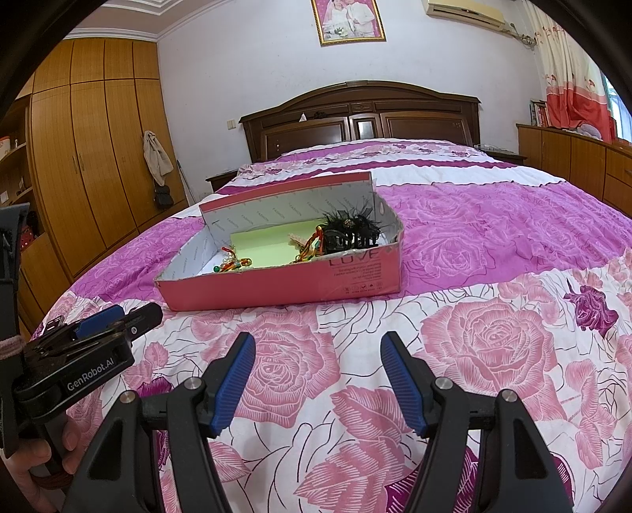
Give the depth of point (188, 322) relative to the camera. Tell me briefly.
The distance between the lens and point (188, 322) is 233 millimeters.
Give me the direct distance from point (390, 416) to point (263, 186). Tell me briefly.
Point (390, 416) and point (263, 186) sit about 1014 millimeters from each other.
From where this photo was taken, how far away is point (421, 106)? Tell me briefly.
Point (421, 106) is at a depth of 1475 millimeters.
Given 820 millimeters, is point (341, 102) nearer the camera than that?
Nope.
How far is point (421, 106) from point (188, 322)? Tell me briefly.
From point (421, 106) to point (188, 322) it is 2122 millimeters.
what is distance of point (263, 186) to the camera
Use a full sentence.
From the viewpoint of this photo, point (263, 186) is 981 millimeters away.
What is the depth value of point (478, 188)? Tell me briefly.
The camera's distance to point (478, 188) comes out to 452 millimeters.
